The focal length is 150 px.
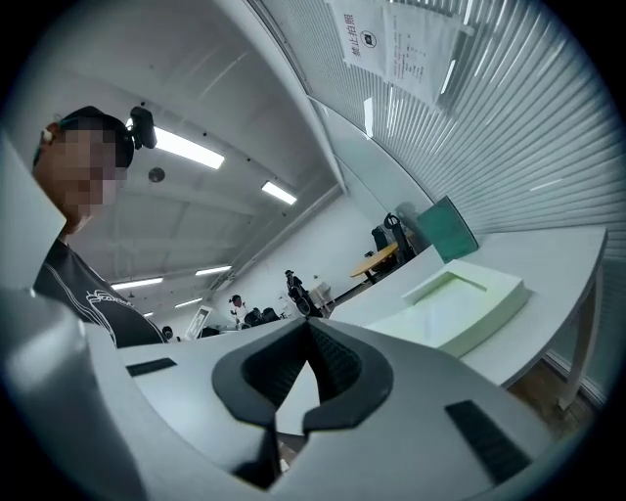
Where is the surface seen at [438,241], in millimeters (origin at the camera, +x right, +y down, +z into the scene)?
(567, -33, 538)

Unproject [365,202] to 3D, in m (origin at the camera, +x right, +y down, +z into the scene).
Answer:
(1.096, -0.939, 2.812)

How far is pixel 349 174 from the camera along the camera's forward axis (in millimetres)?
2293

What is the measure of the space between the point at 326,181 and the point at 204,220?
355.7 centimetres

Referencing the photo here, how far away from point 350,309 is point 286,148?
3.475m

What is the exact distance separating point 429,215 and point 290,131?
323.5 cm

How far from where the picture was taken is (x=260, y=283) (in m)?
5.376

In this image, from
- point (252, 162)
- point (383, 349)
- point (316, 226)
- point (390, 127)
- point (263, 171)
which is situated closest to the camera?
point (383, 349)

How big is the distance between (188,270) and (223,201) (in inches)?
112.25

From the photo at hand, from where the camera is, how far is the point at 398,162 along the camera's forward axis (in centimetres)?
81.1

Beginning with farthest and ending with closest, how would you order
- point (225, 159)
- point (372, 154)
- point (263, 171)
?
point (263, 171) → point (225, 159) → point (372, 154)

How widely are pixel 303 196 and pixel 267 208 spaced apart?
129.9cm

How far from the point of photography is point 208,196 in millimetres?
2887

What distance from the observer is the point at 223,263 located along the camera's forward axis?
5.269 metres

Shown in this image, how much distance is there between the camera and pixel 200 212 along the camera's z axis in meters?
3.096

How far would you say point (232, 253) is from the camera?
5.259 meters

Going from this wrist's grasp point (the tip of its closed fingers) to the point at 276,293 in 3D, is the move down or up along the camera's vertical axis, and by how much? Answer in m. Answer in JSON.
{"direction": "down", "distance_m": 1.561}

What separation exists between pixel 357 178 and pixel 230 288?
6.204 m

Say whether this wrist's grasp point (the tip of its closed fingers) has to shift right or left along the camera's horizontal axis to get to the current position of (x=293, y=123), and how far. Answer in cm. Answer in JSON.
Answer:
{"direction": "left", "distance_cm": 32.9}

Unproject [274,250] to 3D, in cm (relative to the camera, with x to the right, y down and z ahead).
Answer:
(-133.4, 4.8, 533.4)

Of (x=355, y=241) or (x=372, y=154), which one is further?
(x=355, y=241)

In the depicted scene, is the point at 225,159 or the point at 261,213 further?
the point at 261,213

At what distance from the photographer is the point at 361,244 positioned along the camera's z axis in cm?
437.0

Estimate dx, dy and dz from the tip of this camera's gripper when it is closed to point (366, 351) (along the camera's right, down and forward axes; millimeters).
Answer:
(34, -3, -45)

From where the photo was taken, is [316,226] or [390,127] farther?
[316,226]

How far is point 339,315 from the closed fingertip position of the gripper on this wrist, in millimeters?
962

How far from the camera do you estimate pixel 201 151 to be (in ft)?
4.315
